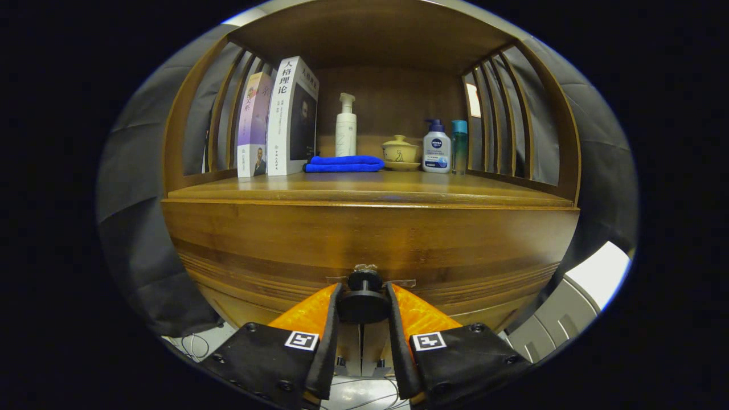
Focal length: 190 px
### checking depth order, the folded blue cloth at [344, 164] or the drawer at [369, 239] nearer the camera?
drawer

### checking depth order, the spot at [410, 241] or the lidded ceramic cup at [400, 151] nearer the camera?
spot at [410, 241]

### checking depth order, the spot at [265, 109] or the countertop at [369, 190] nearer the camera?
countertop at [369, 190]

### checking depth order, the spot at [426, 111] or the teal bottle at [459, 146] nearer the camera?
teal bottle at [459, 146]

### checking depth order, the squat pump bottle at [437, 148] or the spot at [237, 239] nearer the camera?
spot at [237, 239]

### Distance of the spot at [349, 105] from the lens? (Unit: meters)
0.329

